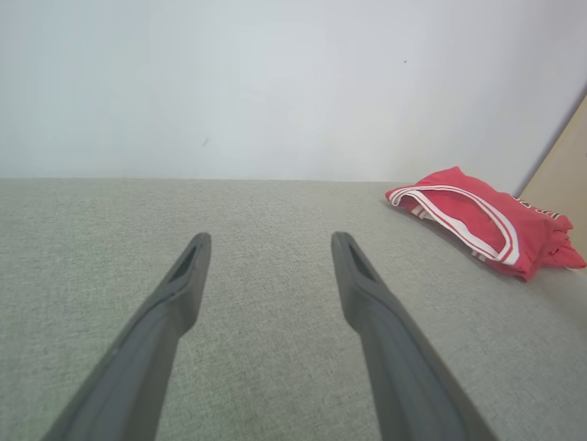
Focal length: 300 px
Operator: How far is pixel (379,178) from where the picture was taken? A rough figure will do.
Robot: 75 cm
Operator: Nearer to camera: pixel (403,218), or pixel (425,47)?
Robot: pixel (403,218)
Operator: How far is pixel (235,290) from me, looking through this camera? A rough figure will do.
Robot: 19 cm
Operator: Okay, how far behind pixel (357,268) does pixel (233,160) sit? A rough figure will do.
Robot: 44 cm
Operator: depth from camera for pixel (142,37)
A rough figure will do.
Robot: 37 cm
